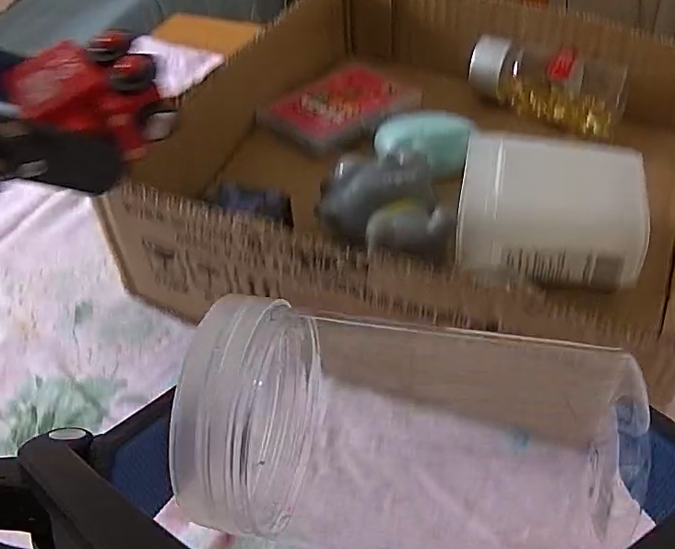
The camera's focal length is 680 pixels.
Of point (5, 400) and point (673, 143), which one is farther from the camera? point (673, 143)
What's the depth to point (533, 180)? roughly 291 millimeters
Next: point (32, 415) or point (261, 481), which is closer to the camera? point (261, 481)
depth of point (29, 239) roughly 375 millimeters
Find the depth of point (13, 80). roughly 218 millimeters
Please compute the straight-line distance between point (533, 180) and point (29, 239). roughly 280 millimeters
